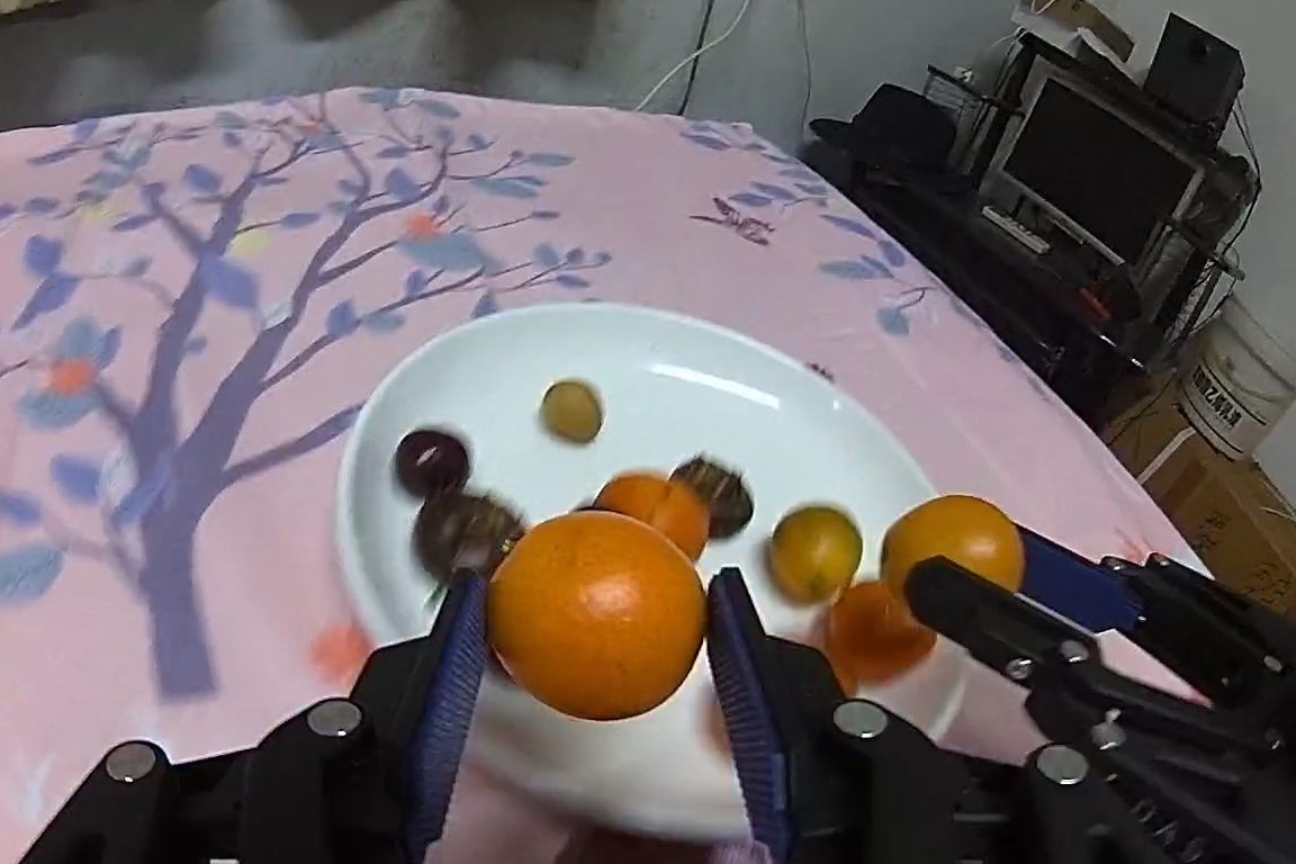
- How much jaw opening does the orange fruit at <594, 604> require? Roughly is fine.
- 37 mm
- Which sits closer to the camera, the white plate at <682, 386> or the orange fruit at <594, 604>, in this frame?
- The orange fruit is nearer.
